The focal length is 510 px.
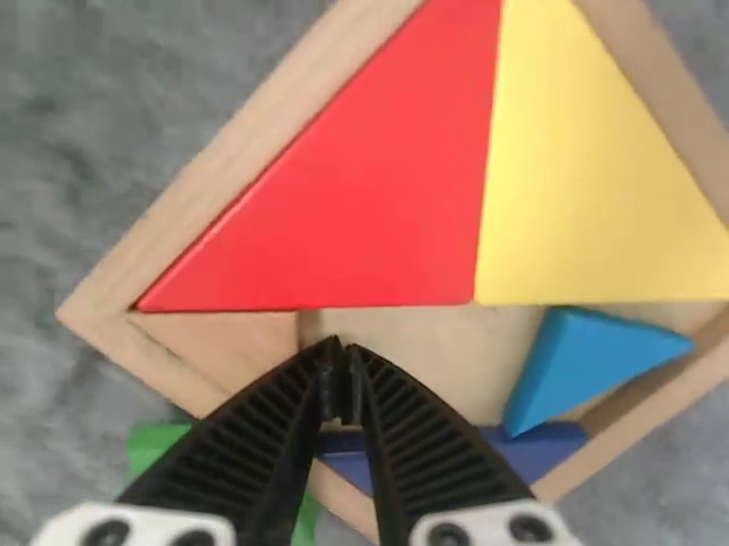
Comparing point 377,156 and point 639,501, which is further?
point 639,501

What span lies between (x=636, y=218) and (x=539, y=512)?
8.2 cm

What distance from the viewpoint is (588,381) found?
14.4cm

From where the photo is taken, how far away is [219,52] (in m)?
0.101

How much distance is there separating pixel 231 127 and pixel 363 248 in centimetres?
4.0

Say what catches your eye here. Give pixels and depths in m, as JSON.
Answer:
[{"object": "square wooden tray", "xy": [228, 168], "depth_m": 0.111}, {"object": "light blue triangle", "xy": [581, 358], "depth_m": 0.140}, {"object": "yellow triangle", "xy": [581, 193], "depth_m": 0.124}, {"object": "red triangle", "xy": [365, 193], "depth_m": 0.118}, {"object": "grey worktop", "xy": [68, 114], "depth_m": 0.104}]

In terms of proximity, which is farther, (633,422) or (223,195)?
(633,422)

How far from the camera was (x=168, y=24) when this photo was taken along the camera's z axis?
0.323ft

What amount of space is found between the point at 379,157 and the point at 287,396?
0.056 m

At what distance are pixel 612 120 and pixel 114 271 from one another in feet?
0.387

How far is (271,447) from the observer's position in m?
0.094

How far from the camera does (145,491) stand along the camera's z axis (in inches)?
3.25

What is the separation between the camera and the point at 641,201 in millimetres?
126

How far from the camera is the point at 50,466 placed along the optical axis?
14.2 centimetres

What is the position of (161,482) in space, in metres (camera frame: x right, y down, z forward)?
(-0.035, 0.034, 0.084)

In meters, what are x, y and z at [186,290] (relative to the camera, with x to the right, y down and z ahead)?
(-0.045, 0.004, 0.122)

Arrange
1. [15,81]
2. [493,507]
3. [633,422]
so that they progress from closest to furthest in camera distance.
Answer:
[493,507] → [15,81] → [633,422]

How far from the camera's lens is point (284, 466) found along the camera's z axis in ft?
0.308
